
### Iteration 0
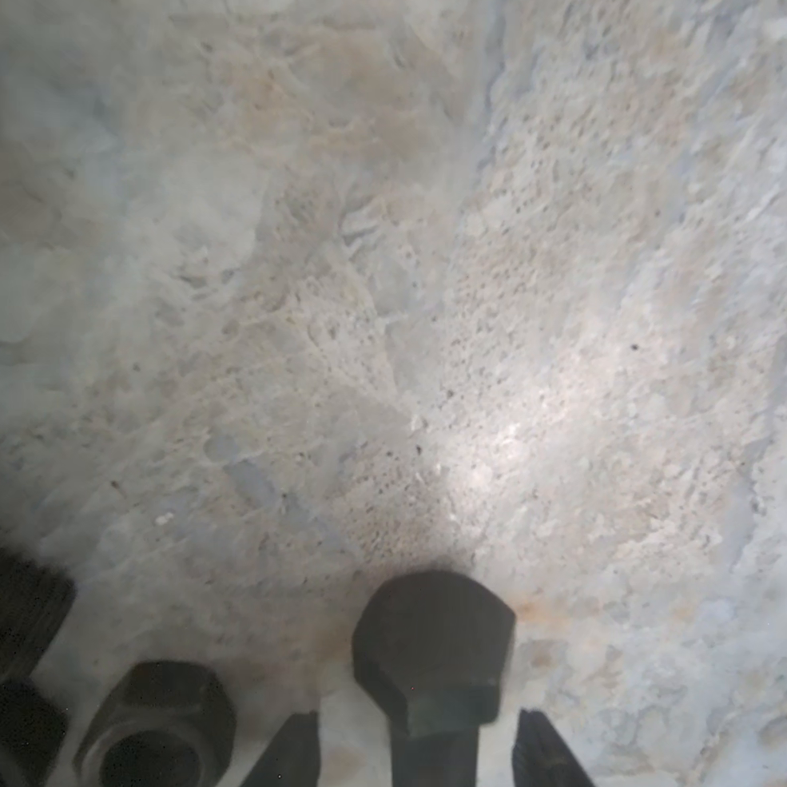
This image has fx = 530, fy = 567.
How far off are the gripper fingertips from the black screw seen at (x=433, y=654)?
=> 0.026 m.

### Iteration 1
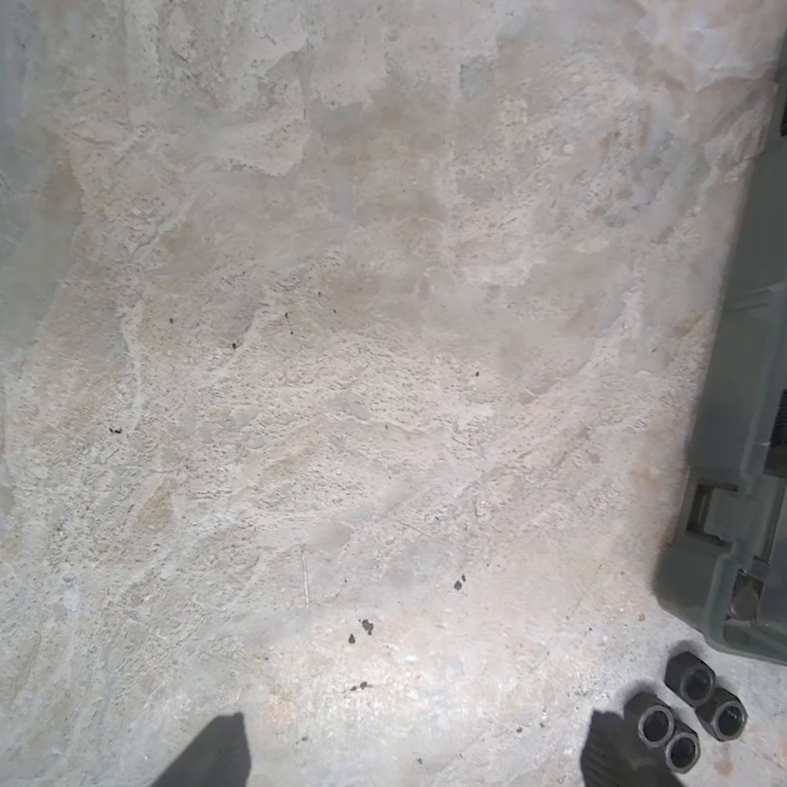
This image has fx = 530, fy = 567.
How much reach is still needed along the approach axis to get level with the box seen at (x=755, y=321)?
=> 0.184 m.

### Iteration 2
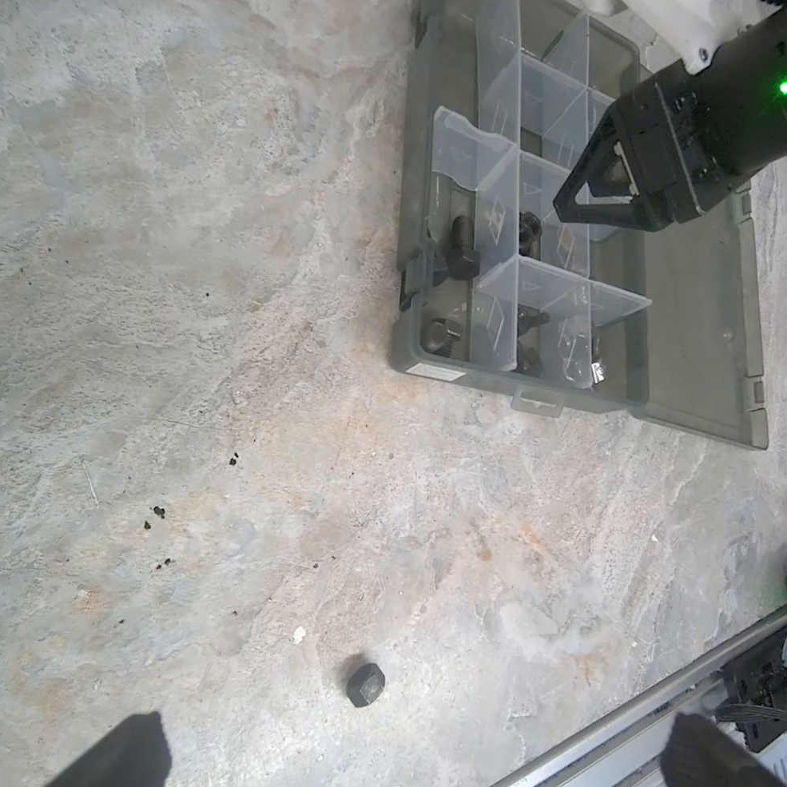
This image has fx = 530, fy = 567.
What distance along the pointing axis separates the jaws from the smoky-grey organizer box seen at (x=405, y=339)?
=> 0.267 m.
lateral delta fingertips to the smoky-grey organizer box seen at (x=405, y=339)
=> Left by 0.004 m.
